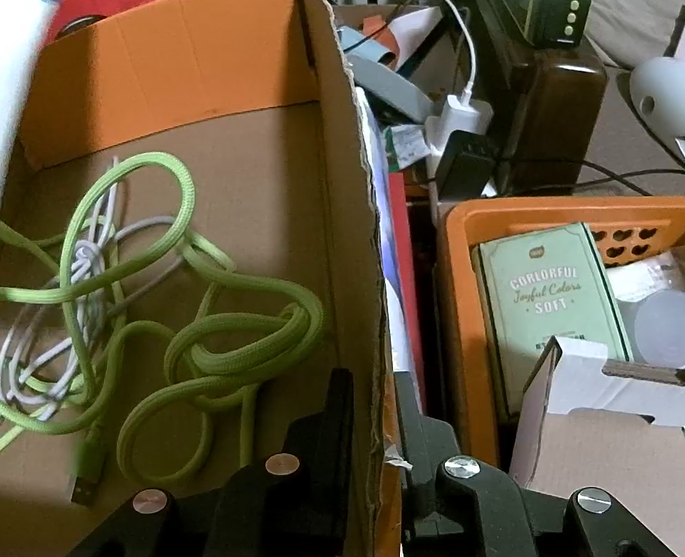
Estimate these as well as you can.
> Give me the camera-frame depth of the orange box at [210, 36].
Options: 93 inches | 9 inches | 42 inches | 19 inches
9 inches
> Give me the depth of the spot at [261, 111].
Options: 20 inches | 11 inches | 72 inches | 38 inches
11 inches
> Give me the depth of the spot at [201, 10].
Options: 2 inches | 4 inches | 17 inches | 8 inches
8 inches
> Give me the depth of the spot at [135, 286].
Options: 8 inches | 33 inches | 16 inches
8 inches
